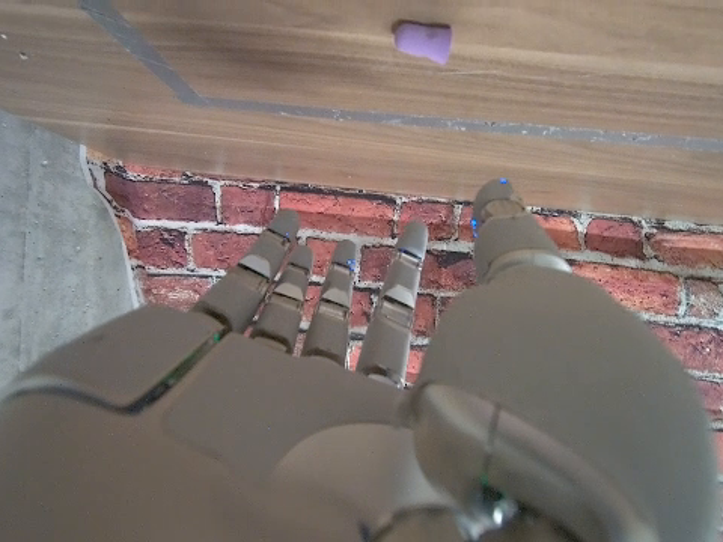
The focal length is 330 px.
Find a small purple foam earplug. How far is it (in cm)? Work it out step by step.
Pixel: (422, 39)
Endpoints: (395, 40), (449, 45)
Size in pixels = sqrt((449 - 395)^2 + (45 - 40)^2) = 54 px
Actual size: about 2.5 cm
Distance = focal length * actual size / size in pixels = 330 * 2.5 / 54 = 15.3 cm
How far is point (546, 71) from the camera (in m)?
0.178
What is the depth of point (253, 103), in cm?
25.5
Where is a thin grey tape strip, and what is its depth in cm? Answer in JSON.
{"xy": [250, 106], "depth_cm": 26.1}
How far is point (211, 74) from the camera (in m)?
0.219
